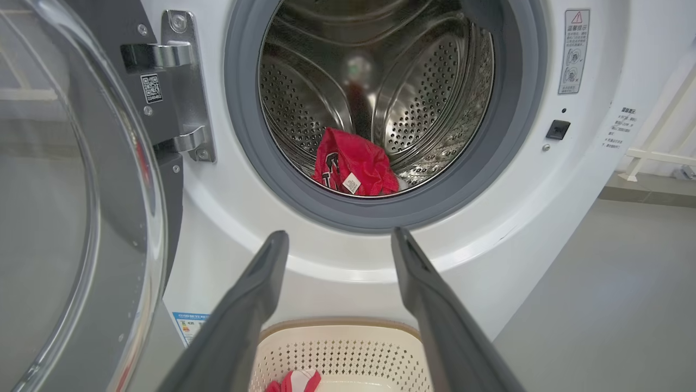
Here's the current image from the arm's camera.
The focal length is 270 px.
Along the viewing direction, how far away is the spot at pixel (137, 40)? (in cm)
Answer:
That's 17.7 cm.
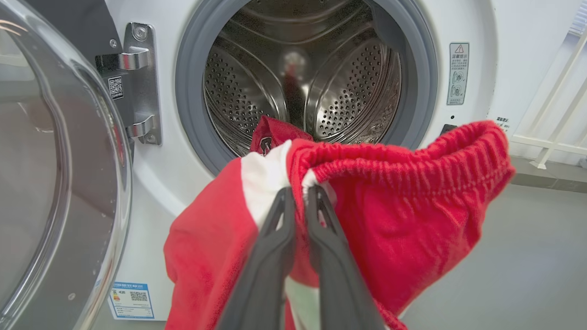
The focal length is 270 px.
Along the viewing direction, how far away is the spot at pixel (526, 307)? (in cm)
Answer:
That's 66.6 cm.
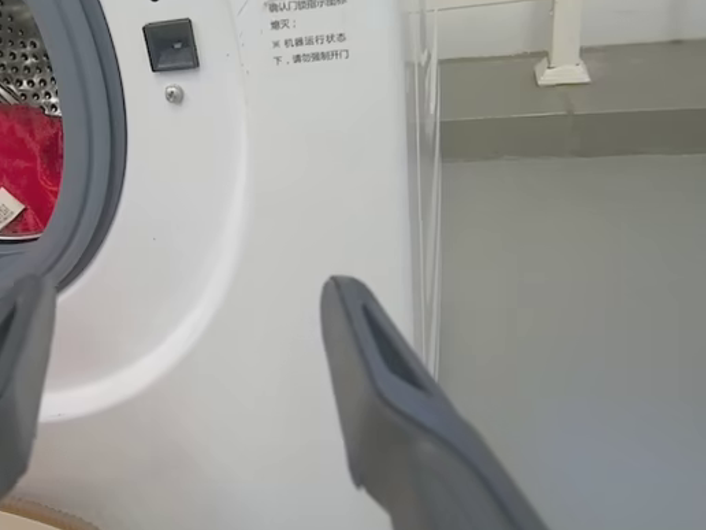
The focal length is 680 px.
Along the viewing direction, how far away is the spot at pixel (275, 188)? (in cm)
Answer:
That's 28.1 cm.
